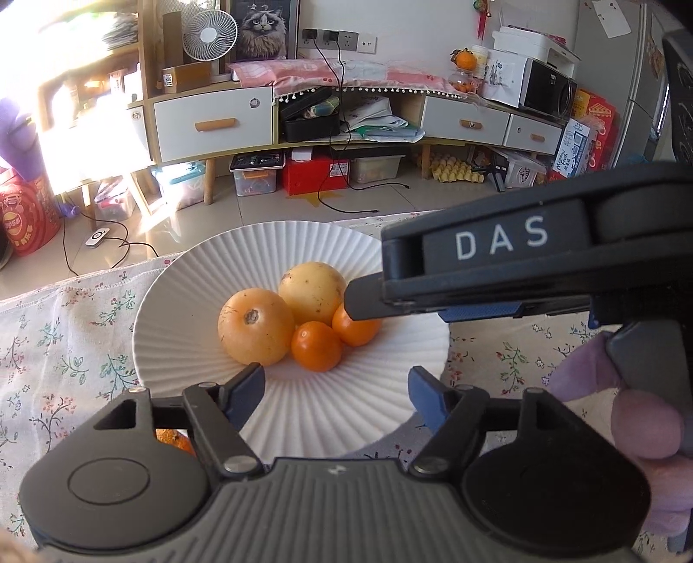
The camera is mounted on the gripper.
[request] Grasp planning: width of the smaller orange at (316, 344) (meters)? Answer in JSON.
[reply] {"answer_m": 0.032}
